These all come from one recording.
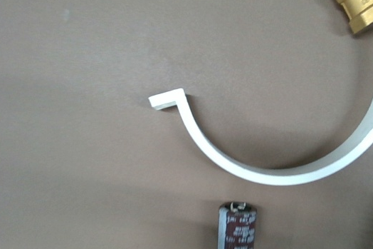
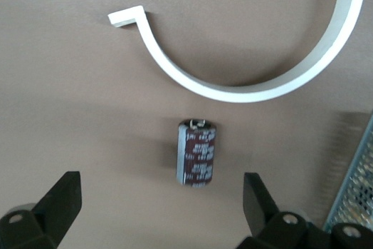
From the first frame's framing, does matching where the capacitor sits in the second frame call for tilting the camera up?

no

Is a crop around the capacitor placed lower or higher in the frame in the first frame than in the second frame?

lower

